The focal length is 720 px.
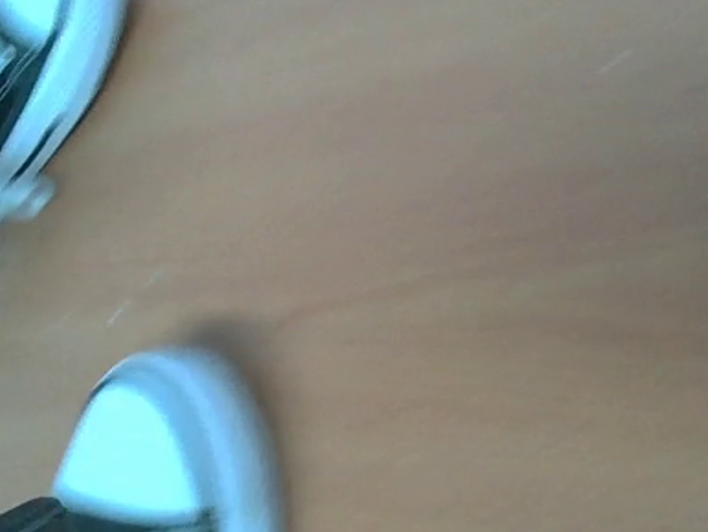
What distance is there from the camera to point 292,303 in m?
0.278

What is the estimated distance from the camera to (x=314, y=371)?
0.863ft

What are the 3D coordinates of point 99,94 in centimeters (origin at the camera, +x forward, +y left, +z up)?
(38.7, 13.0, 8.8)

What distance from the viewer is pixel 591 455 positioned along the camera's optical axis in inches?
7.93

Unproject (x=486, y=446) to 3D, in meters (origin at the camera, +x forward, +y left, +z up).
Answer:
(0.220, -0.042, -0.056)

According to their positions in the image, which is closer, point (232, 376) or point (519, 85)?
point (519, 85)

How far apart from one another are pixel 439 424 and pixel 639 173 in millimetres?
102

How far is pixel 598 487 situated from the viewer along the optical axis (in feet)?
0.649

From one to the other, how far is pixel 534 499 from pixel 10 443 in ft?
0.827

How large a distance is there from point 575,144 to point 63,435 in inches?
9.78

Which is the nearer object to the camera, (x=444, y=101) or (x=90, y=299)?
(x=444, y=101)

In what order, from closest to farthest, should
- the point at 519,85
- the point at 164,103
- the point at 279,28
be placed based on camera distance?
the point at 519,85 → the point at 279,28 → the point at 164,103

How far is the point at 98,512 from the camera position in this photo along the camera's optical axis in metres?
0.244

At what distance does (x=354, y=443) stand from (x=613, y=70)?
153 mm

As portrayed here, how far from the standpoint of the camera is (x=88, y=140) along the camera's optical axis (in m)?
0.380

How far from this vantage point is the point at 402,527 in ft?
0.743

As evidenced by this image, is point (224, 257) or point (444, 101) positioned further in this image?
point (224, 257)

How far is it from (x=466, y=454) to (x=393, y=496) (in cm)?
2.9

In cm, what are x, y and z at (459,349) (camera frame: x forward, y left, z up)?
(23.5, -3.5, -2.8)

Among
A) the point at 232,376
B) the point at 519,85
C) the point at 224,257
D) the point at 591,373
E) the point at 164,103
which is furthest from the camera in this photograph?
the point at 164,103

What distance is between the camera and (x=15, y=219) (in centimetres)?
39.4

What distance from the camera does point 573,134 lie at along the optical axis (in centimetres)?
23.5

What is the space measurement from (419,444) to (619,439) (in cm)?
6.5
